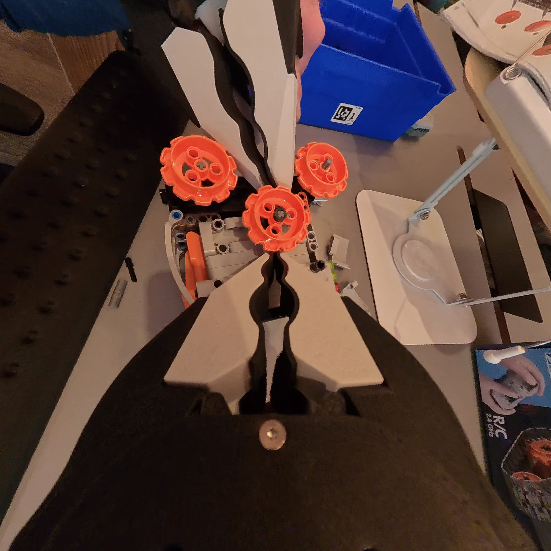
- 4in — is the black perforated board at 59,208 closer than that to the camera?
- no
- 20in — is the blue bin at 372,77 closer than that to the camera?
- yes
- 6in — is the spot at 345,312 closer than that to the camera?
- yes
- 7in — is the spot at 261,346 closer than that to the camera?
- yes
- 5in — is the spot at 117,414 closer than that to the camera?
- yes
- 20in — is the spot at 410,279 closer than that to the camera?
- yes
